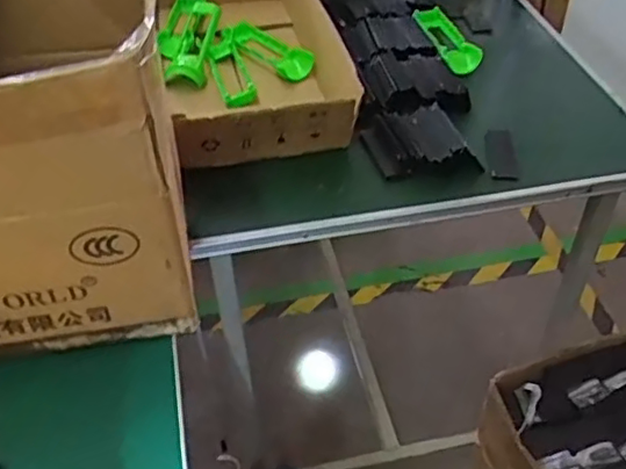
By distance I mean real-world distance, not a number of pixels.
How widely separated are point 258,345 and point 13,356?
1.00 m

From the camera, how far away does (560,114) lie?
1.17 metres

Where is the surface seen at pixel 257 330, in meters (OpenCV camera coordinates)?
(-0.128, 0.219, 1.572)

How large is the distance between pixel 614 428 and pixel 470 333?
2.410ft

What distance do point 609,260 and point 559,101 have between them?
2.721ft

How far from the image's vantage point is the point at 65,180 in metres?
0.44

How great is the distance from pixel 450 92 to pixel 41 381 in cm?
58.5

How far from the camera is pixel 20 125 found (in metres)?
0.41

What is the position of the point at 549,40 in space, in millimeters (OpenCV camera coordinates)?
(366, -301, 1061)

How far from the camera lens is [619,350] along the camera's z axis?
1056 mm

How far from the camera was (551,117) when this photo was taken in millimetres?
1181

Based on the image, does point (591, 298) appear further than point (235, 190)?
Yes

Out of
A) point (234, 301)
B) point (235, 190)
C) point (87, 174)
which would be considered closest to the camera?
point (87, 174)

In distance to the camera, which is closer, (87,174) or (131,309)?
(87,174)

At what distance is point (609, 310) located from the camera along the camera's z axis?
1659mm

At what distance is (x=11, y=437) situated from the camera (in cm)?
51.1

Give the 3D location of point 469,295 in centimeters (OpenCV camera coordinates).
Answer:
(39.5, 15.4, 172.0)

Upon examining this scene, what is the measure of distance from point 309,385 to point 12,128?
1.17 m

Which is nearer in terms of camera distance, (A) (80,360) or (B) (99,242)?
(B) (99,242)

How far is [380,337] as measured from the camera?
1653 mm

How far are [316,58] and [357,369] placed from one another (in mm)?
779

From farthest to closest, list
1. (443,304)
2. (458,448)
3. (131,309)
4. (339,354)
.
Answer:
(443,304), (339,354), (458,448), (131,309)

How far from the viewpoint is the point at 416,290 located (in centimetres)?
171.8
